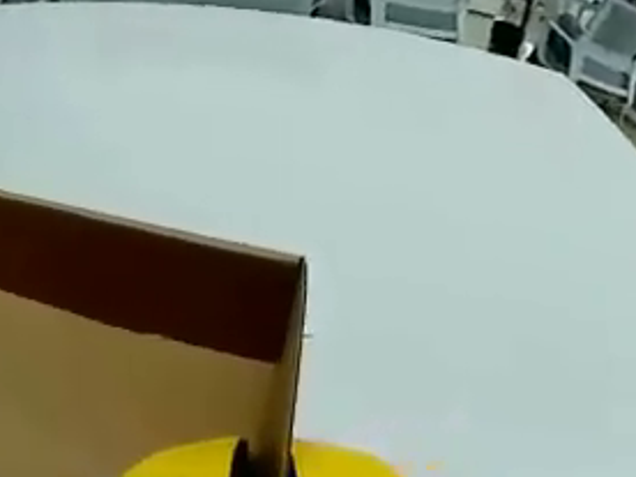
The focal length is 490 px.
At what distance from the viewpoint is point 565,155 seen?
0.48m

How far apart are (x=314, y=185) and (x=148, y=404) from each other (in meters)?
0.24

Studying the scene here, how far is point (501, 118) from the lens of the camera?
52.2 cm

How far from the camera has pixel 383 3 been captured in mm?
2090

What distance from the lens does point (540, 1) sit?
2.82 m

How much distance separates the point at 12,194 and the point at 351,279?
7.76 inches

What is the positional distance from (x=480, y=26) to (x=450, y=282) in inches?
178.41

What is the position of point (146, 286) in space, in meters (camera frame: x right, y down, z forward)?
(-0.054, 0.016, 0.148)

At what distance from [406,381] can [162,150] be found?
9.90 inches

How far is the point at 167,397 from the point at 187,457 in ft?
0.17

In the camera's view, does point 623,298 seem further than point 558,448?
Yes

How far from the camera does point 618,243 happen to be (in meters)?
0.37

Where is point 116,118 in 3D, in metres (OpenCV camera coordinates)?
(-0.175, -0.106, 0.392)

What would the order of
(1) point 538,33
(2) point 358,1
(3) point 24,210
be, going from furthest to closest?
(1) point 538,33 → (2) point 358,1 → (3) point 24,210

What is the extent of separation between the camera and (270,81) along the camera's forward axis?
1.624 feet

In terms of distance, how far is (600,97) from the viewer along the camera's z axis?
2316mm

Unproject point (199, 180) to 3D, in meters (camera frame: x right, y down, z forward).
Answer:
(-0.084, -0.041, 0.340)

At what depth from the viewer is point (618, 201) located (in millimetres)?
432

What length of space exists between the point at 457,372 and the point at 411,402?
0.04 meters

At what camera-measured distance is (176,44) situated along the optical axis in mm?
551

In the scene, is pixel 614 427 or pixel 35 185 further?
pixel 35 185

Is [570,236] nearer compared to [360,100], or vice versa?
[570,236]

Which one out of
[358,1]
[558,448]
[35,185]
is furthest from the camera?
[358,1]
